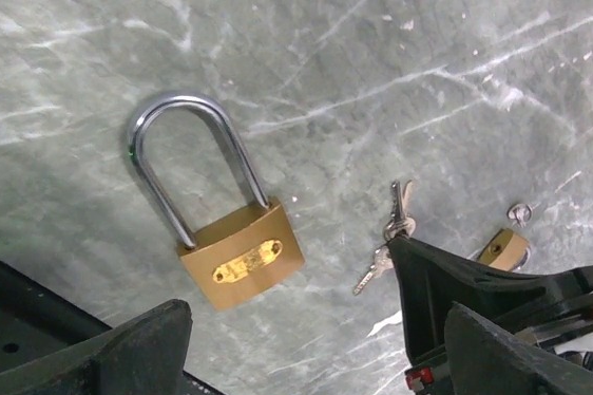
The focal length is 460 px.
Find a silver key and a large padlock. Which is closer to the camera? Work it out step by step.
Silver key: pixel (380, 266), depth ≈ 31.4 cm
Large padlock: pixel (241, 254), depth ≈ 23.0 cm
Depths: 23.0 < 31.4
Closer to the camera: large padlock
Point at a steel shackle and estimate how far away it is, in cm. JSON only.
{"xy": [203, 106], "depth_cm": 18.8}
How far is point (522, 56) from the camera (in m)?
0.263
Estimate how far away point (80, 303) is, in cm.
22.3
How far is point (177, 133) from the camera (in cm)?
19.7
